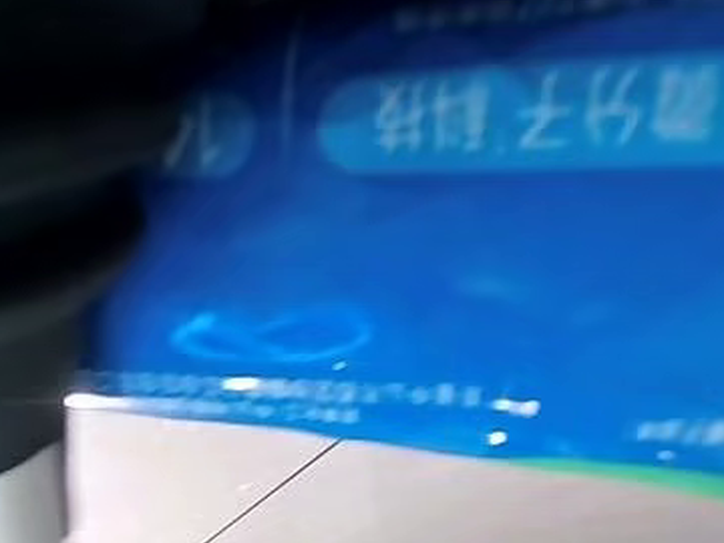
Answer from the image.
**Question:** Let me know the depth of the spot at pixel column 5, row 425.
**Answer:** about 11.6 cm

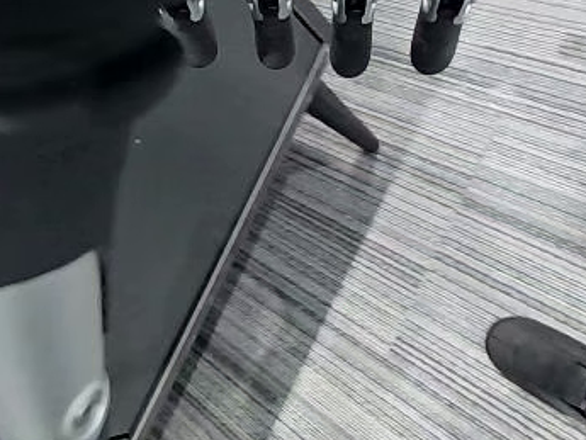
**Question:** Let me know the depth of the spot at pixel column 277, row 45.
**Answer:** about 17.0 cm

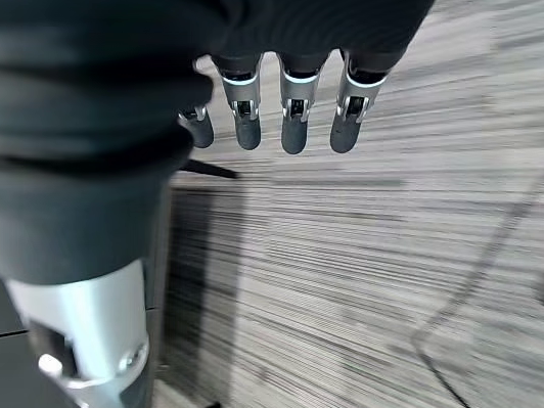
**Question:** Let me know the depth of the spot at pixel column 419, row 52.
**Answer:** about 61.9 cm

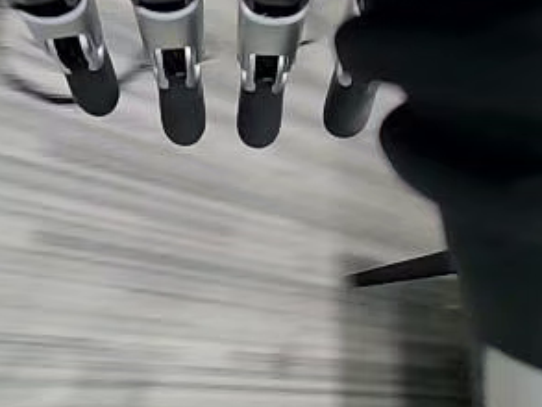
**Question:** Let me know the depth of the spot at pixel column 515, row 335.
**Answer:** about 7.9 cm

